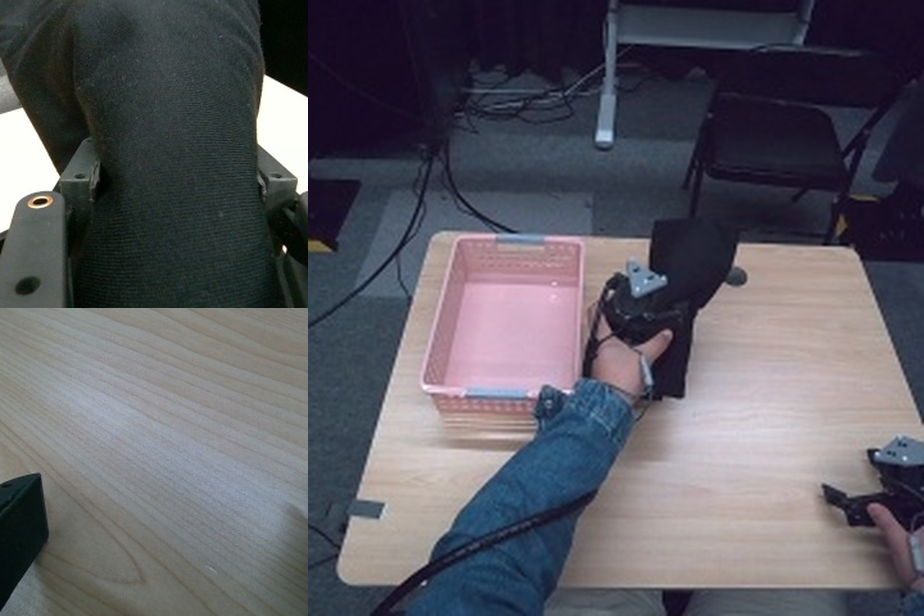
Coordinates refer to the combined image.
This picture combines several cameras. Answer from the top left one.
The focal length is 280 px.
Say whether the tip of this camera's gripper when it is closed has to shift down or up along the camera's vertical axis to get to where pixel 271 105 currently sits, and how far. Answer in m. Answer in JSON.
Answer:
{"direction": "up", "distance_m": 0.072}

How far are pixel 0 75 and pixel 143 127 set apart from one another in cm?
173.7

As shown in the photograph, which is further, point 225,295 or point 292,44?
point 292,44

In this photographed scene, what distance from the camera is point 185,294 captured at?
6.2 cm

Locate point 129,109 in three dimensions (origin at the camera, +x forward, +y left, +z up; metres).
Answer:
(0.077, 0.007, 0.012)

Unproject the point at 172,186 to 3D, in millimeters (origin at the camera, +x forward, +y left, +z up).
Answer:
(70, -5, -8)

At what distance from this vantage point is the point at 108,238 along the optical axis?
68 millimetres

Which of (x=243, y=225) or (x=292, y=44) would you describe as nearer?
(x=243, y=225)

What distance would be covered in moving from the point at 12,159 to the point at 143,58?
0.820 ft

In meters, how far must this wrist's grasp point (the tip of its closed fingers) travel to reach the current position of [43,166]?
0.206

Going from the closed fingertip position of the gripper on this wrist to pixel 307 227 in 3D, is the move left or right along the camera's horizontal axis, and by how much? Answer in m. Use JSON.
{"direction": "right", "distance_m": 0.029}

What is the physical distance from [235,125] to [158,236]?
0.038 metres

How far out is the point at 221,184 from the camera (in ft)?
0.236

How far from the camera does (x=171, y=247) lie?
6.5 cm

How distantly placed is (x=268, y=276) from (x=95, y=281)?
0.041 m

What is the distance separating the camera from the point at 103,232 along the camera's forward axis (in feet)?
0.228

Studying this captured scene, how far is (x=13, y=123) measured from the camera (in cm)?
32.1

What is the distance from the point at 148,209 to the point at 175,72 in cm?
3.8

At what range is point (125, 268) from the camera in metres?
0.064

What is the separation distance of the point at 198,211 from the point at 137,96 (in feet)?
0.113

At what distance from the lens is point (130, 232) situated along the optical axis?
67mm

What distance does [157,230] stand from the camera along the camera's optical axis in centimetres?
6.6

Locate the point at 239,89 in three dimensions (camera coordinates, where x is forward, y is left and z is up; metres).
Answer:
(0.085, -0.026, 0.019)

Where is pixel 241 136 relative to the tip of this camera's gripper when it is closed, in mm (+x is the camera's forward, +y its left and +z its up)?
(-31, -19, 7)
